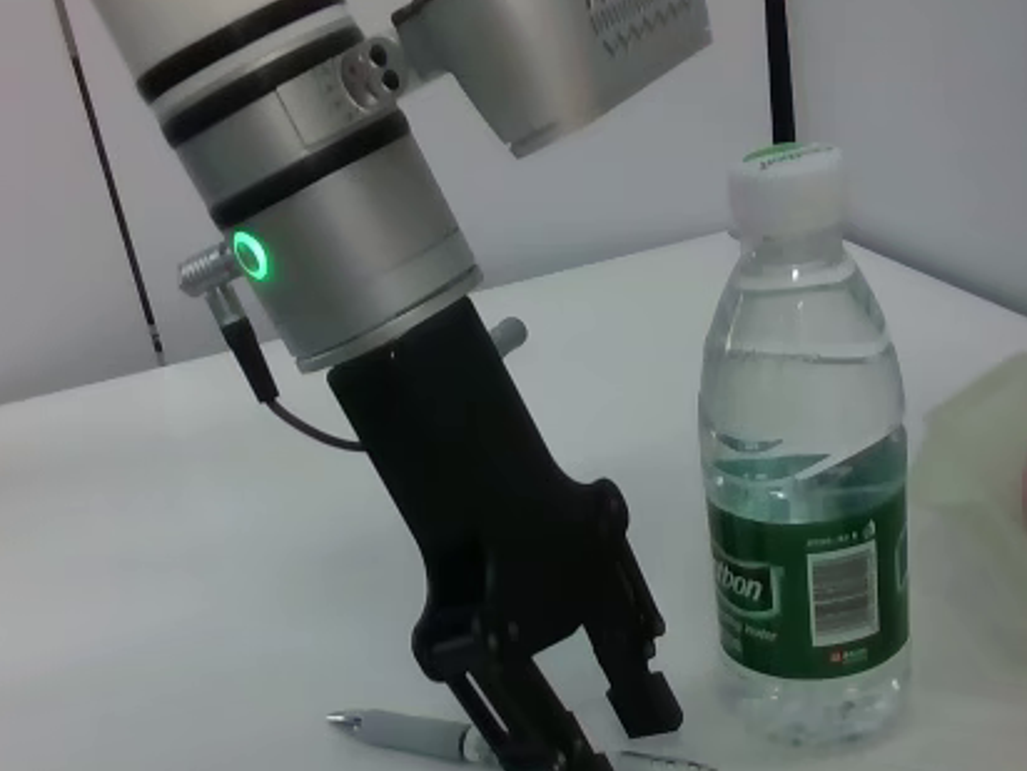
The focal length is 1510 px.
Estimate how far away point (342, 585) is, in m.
0.614
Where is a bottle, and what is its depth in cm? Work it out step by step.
Pixel: (801, 400)
Endpoints: (799, 145), (808, 744)
Apparent size = sqrt((808 - 799)^2 + (744 - 145)^2) = 599 px
Physical size: about 17.8 cm
Distance from the camera = focal length * physical size / apparent size = 1510 * 17.8 / 599 = 44.9 cm
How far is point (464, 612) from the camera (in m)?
0.392
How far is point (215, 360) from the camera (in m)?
0.875
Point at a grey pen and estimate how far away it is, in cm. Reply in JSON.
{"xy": [402, 734], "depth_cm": 50.6}
